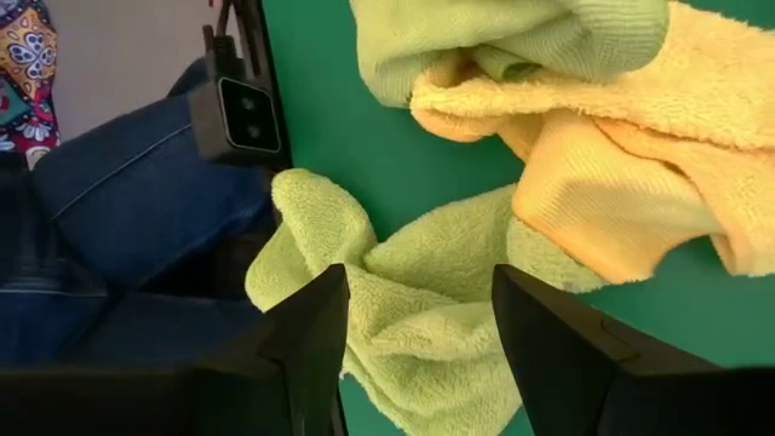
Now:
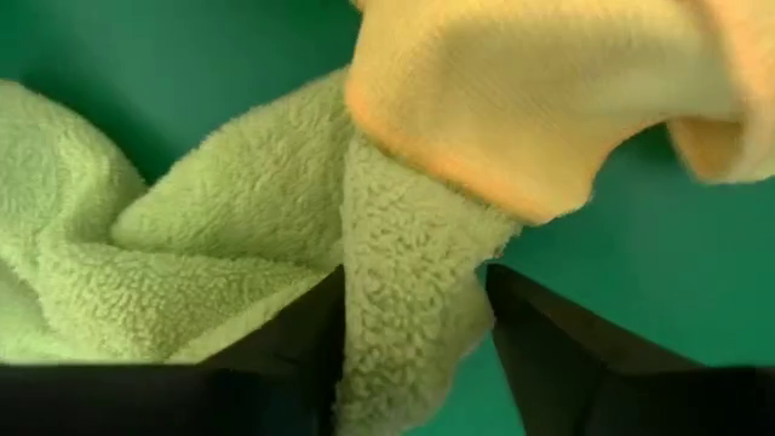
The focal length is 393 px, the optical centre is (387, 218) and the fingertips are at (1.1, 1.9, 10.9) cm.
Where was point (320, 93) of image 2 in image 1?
[491, 198]
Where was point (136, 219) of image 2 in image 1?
[383, 252]
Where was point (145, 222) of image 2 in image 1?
[387, 254]
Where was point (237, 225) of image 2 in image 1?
[434, 264]
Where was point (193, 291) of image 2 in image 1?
[397, 300]
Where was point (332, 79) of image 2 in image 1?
[498, 192]
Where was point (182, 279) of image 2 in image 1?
[393, 292]
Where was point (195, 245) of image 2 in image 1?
[409, 271]
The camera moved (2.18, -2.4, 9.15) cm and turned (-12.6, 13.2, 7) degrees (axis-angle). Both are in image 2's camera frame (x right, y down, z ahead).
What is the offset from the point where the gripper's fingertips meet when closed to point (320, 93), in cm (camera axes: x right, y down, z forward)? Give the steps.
Match in image 1: (491, 198)
Lens distortion: small
Without the rotation = (491, 198) rotated by (12.6, -13.2, -7) degrees = (392, 104)
Disparity in x = 392 - 320 = 72 px
Pixels from centre = 392 - 387 = 5 px
Depth = (focal length * move right - pixels from centre * move ahead) / disparity = (393 * 2.18 - 5 * 9.15) / 72 = (856.74 - 45.75) / 72 = 810.99 / 72 = 11.3 cm
Right of the camera = (x - centre x) * depth / focal length = (320 - 387) * 11.3 / 393 = -1.9 cm
Down from the camera = (y - centre y) * depth / focal length = (93 - 218) * 11.3 / 393 = -3.6 cm
Offset = (right, down, depth) - fingertips = (-1.9, -3.6, 11.3) - (1.1, 1.9, 10.9) = (-3.0, -5.5, 0.4) cm
Between the fingers? no
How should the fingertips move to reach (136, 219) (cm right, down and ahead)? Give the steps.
Match in image 1: (383, 252)
Lens distortion: small
Without the rotation = (383, 252) rotated by (12.6, -13.2, -7) degrees = (289, 171)
Disparity in x = 289 - 136 = 153 px
Pixels from centre = 289 - 387 = -98 px
Depth = (focal length * move right - pixels from centre * move ahead) / disparity = (393 * 2.18 - (-98) * 9.15) / 153 = (856.74 - (-896.7)) / 153 = 1753.44 / 153 = 11.5 cm
Right of the camera = (x - centre x) * depth / focal length = (136 - 387) * 11.5 / 393 = -7.3 cm
Down from the camera = (y - centre y) * depth / focal length = (219 - 218) * 11.5 / 393 = 0.0 cm
Offset = (right, down, depth) - fingertips = (-7.3, 0.0, 11.5) - (1.1, 1.9, 10.9) = (-8.4, -1.9, 0.6) cm
Between the fingers? no
